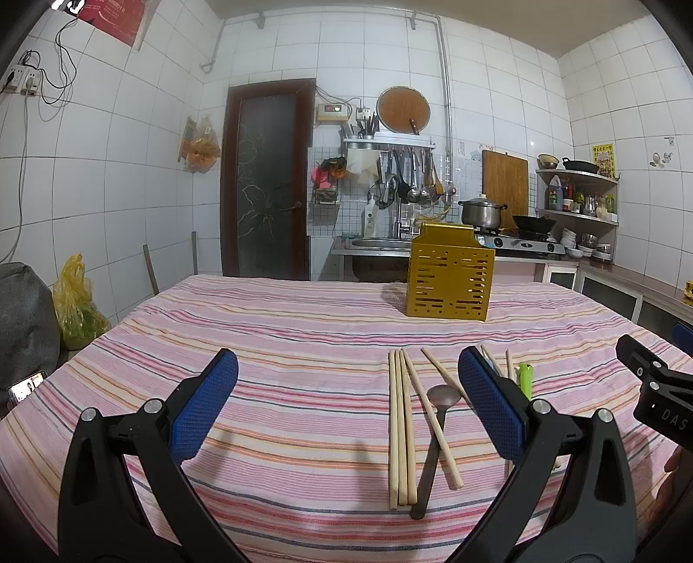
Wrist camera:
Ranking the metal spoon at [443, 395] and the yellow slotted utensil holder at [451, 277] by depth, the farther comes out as the yellow slotted utensil holder.
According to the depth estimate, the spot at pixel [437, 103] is 1.530 m from the camera.
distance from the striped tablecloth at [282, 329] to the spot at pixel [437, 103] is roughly 1.881 m
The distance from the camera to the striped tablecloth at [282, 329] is 0.389 m.
